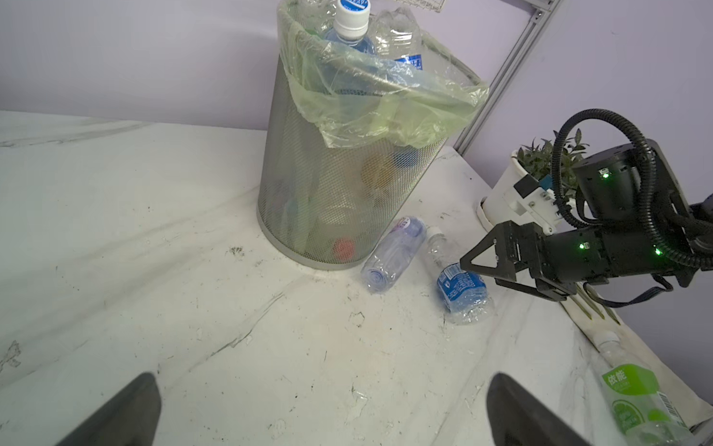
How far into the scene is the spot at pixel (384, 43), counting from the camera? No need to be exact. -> 32 centimetres
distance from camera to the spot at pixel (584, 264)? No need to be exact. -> 38 centimetres
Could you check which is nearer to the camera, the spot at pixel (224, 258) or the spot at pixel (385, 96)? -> the spot at pixel (385, 96)
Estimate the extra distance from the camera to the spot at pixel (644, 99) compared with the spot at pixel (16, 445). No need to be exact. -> 45 centimetres
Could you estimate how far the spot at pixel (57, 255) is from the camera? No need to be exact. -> 35 centimetres
